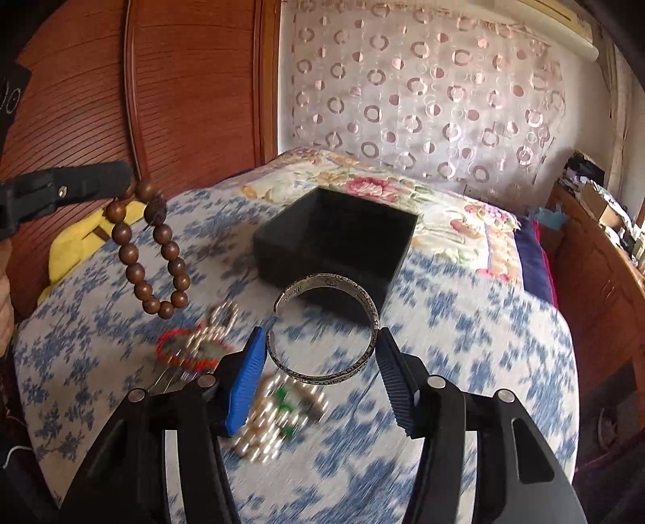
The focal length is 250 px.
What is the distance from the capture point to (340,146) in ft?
6.42

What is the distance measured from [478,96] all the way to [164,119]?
1929 millimetres

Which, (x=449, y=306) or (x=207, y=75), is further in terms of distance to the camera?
(x=207, y=75)

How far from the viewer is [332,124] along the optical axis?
6.084 ft

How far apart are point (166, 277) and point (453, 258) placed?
0.78 meters

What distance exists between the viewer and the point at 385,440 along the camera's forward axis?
0.461 feet

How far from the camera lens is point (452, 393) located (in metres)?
0.07

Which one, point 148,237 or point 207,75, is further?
point 207,75

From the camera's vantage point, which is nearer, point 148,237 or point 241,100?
point 148,237

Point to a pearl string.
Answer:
[274, 415]

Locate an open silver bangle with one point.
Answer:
(322, 379)

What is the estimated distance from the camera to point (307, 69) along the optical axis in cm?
159.0

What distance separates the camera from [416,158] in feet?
5.70

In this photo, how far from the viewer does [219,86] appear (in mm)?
813

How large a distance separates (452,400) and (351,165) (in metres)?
1.39

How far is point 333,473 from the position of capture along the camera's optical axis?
124 millimetres

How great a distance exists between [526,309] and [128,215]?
0.85 meters

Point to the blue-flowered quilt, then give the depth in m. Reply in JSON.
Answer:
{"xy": [464, 343], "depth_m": 0.199}

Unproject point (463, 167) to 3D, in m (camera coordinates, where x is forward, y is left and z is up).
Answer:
(1.591, -1.118, 0.818)

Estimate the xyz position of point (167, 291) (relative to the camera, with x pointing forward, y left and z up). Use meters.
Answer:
(0.233, 0.168, -0.022)
